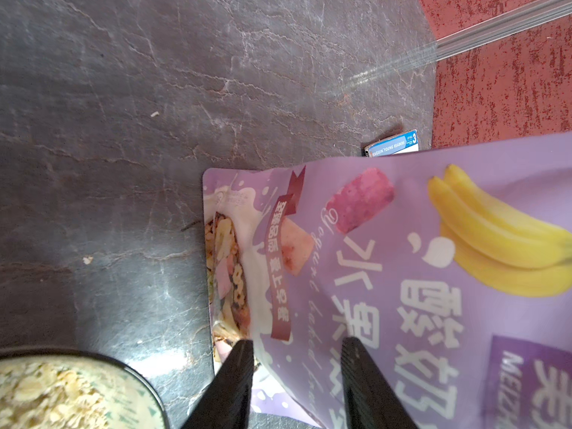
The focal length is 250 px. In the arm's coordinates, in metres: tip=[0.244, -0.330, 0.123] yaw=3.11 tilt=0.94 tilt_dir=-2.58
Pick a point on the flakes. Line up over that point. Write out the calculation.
Flakes: pixel (18, 397)
Going straight down, the gripper lands at: (172, 287)
Error right in the picture: about -0.070 m
Error up in the picture: about -0.015 m
Picture right, in the arm's axes = (cos(yaw), sin(yaw)) = (cos(3.11), sin(3.11)) = (-1.000, 0.032)
Picture up, in the arm's axes = (-sin(yaw), cos(yaw)) = (-0.032, -1.000)
Move = error right * picture right + error up * picture up = -0.070 * (-1.000, 0.032) + (-0.015) * (-0.032, -1.000) = (0.070, 0.013) m
Target = tip + move = (0.244, -0.330) + (0.070, 0.013) = (0.314, -0.317) m
Distance to move = sqrt(0.070^2 + 0.013^2) = 0.071 m
Lined up already (within 0.02 m)? 0.071 >= 0.02, so no
